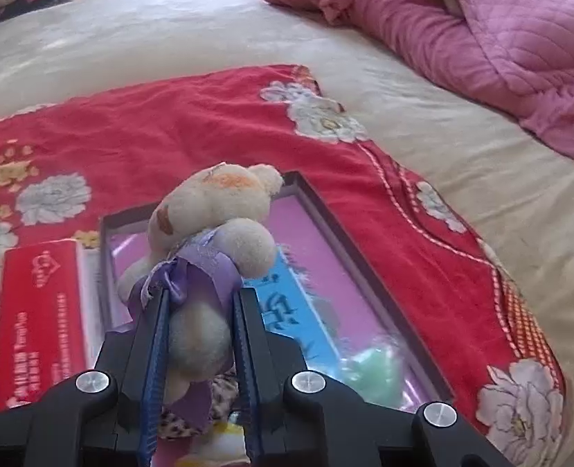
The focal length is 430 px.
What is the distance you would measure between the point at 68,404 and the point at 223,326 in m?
0.050

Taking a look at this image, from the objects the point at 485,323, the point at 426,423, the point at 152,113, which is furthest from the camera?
the point at 152,113

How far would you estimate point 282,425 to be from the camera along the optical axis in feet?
0.250

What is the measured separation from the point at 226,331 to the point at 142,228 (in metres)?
0.355

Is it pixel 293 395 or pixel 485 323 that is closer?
pixel 293 395

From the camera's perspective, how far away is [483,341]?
0.346m

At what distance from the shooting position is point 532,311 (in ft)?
1.190

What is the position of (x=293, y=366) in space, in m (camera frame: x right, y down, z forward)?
(0.002, 0.029, 0.092)

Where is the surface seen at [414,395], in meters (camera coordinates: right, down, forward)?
(0.104, 0.128, 0.312)

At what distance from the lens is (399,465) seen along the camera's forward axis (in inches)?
2.88

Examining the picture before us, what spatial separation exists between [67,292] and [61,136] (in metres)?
0.420

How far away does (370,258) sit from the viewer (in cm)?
41.3

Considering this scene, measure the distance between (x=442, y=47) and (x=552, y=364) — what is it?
630 mm

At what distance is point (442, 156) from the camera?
1.834 feet

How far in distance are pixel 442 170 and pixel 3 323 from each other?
1.679 ft

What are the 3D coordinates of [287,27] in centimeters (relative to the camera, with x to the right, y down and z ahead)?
(1.7, -51.8, 100.1)

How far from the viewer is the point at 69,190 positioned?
20.13 inches

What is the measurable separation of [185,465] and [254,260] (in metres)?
0.197

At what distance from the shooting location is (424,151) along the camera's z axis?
56.9 centimetres

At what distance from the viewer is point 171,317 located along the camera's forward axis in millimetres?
114

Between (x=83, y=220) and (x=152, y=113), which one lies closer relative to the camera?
(x=83, y=220)

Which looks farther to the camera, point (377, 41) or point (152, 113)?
point (377, 41)

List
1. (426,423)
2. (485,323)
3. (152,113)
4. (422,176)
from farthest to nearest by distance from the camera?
(152,113), (422,176), (485,323), (426,423)
